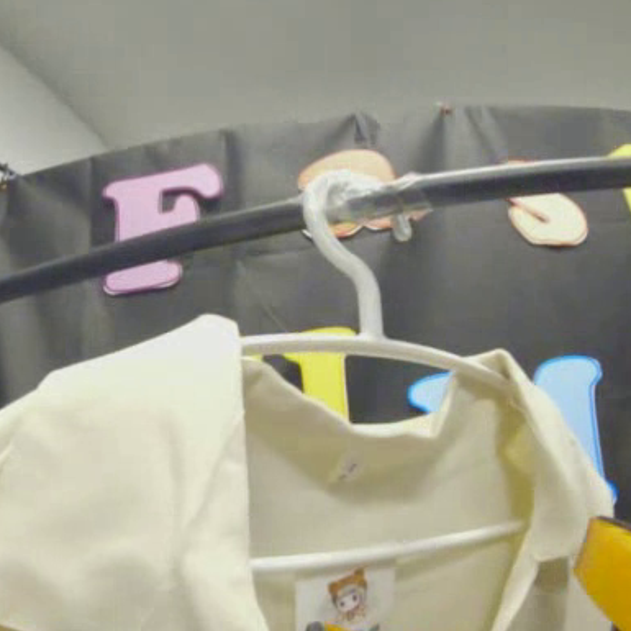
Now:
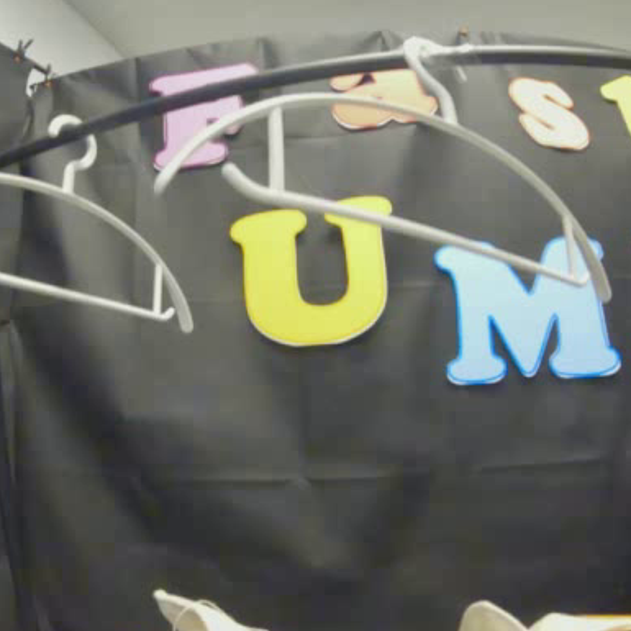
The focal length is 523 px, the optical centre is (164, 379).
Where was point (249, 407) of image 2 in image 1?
hidden
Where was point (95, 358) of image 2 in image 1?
hidden
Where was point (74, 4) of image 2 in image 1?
[48, 81]
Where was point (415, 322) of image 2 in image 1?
hidden
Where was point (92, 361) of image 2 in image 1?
hidden
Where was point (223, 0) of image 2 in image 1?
[204, 87]
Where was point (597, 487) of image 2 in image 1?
hidden
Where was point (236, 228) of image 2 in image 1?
hidden
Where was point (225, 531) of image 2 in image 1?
out of view
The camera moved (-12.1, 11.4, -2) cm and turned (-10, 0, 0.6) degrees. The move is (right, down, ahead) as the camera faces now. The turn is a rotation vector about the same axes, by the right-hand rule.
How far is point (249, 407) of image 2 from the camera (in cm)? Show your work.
In image 1: hidden, so can't triangulate
Estimated depth ≈ 92.0 cm
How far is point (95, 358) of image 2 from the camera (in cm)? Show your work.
In image 1: hidden, so can't triangulate
Estimated depth ≈ 105.6 cm
